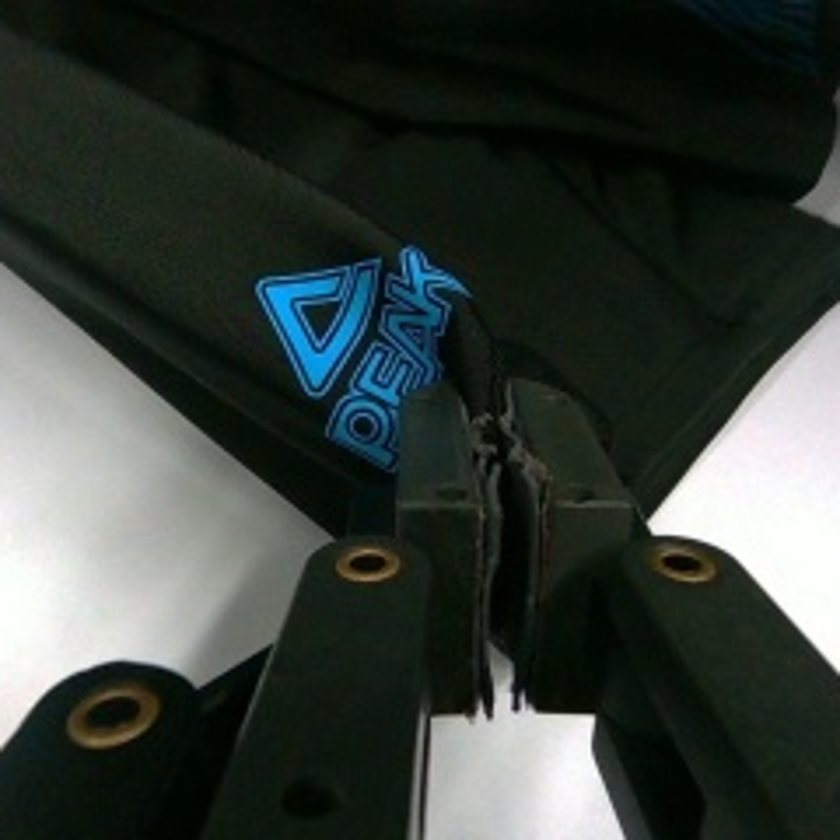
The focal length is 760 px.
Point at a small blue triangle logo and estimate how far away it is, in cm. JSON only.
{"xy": [320, 341], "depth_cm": 13.0}
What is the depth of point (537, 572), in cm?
8.0
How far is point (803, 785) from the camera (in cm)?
4.8
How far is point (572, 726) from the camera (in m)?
0.149
